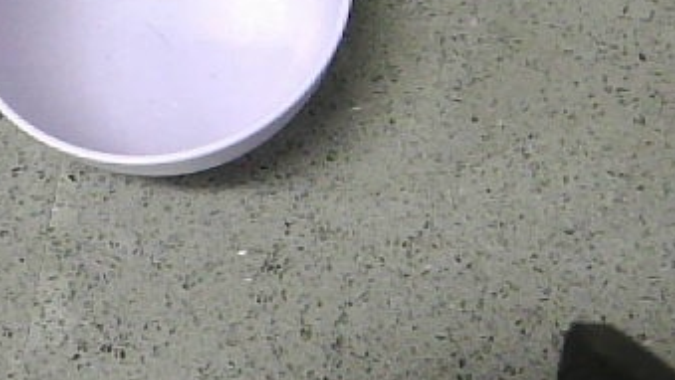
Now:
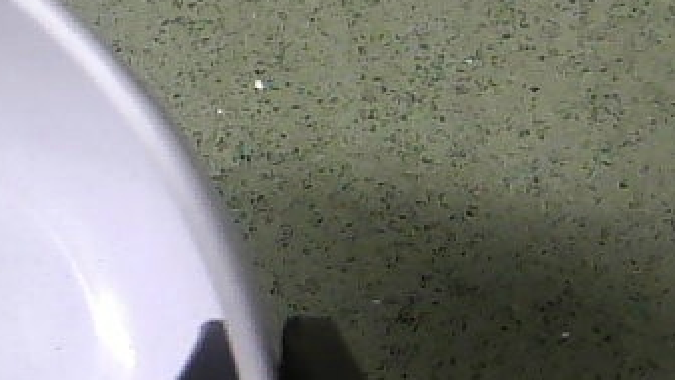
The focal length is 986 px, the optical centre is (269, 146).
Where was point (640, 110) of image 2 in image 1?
[486, 48]
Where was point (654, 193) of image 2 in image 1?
[504, 125]
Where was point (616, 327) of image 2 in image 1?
[477, 254]
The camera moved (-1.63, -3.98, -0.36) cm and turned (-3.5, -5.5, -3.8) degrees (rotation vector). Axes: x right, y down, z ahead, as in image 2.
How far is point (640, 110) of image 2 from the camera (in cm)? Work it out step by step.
Same point in image 1: (486, 48)
Lens distortion: small
Without the rotation = (486, 48) rotated by (3.5, 5.5, 3.8) degrees = (598, 2)
Parallax in y = 2 − 110 = -108 px
Pixels from centre = 2 − 146 = -144 px
Depth = (focal length × move down − pixels from centre × move ahead) ÷ parallax = (986 × (-3.98) − (-144) × (-0.36)) ÷ (-108) = (-3924.28 − 51.84) ÷ (-108) = -3976.12 ÷ (-108) = 36.8 cm
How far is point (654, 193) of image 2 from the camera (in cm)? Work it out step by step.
Same point in image 1: (504, 125)
Lens distortion: small
Without the rotation = (504, 125) rotated by (3.5, 5.5, 3.8) degrees = (610, 82)
Parallax in y = 82 − 193 = -111 px
Pixels from centre = 82 − 146 = -64 px
Depth = (focal length × move down − pixels from centre × move ahead) ÷ parallax = (986 × (-3.98) − (-64) × (-0.36)) ÷ (-111) = (-3924.28 − 23.04) ÷ (-111) = -3947.32 ÷ (-111) = 35.6 cm
